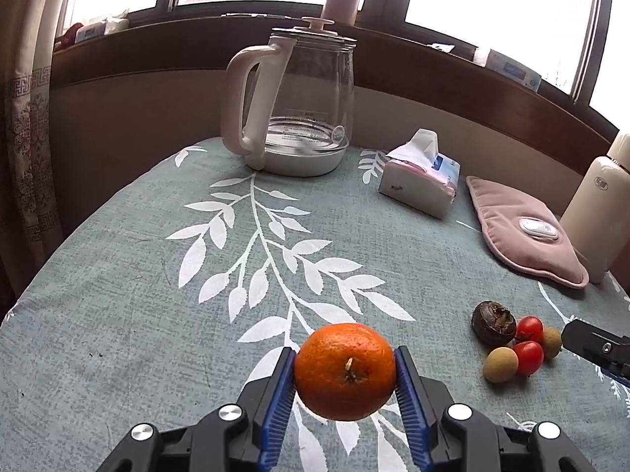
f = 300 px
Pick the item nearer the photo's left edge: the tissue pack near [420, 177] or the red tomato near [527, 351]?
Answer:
the tissue pack
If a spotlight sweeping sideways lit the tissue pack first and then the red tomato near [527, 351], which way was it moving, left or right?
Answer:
right
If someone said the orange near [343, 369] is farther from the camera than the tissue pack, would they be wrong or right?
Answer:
wrong
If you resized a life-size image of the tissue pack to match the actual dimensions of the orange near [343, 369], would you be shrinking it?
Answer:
yes
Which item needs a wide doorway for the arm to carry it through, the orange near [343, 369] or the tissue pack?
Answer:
the tissue pack
